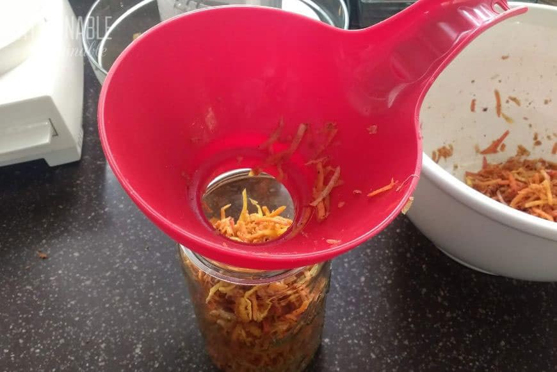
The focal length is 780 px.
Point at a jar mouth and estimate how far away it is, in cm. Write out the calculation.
Position in the image: (237, 271)
Edges: (180, 253), (303, 269)
Apparent size = √((303 - 180)² + (269 - 253)²) = 124 px
Physical size ≈ 7.0 cm
Depth = focal length · physical size / apparent size = 780 · 7.0 / 124 = 44.0 cm
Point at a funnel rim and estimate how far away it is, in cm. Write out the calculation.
Position in the image: (238, 249)
Edges: (100, 106), (353, 247)
Apparent size = √((353 - 100)² + (247 - 106)²) = 290 px
Physical size ≈ 13.2 cm
Depth = focal length · physical size / apparent size = 780 · 13.2 / 290 = 35.5 cm
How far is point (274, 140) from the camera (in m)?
0.479
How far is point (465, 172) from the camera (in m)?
0.630
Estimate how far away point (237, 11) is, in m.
0.428
